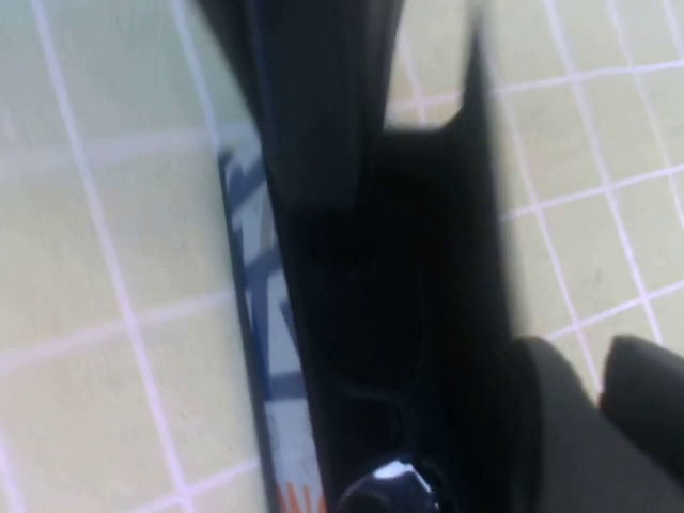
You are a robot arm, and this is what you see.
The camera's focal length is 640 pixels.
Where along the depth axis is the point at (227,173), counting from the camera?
Approximately 7.8 in.
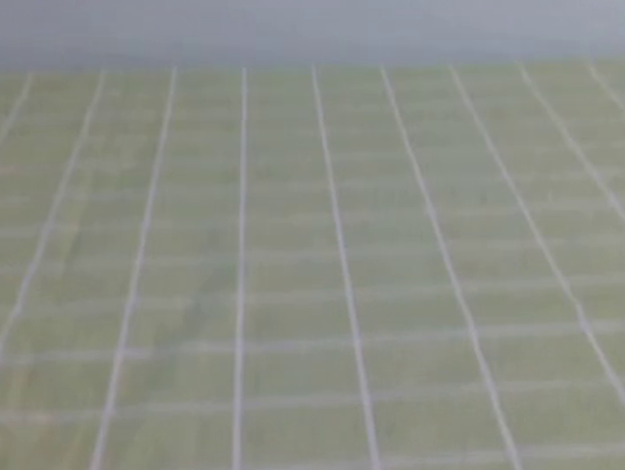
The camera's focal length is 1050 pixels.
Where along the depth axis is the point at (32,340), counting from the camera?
Approximately 17.2 in.
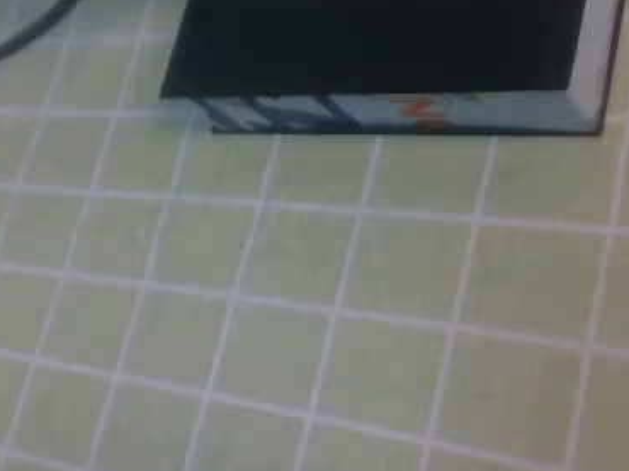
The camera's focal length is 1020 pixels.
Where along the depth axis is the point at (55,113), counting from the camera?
Approximately 18.9 in.
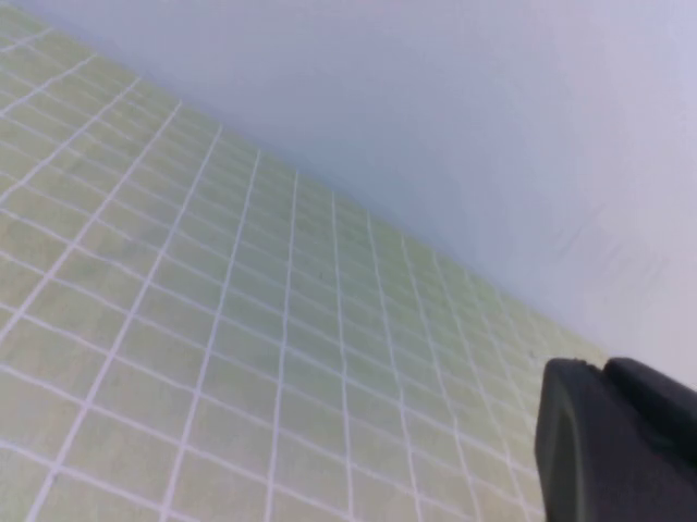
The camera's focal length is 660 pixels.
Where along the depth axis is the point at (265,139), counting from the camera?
Approximately 29.2 in.
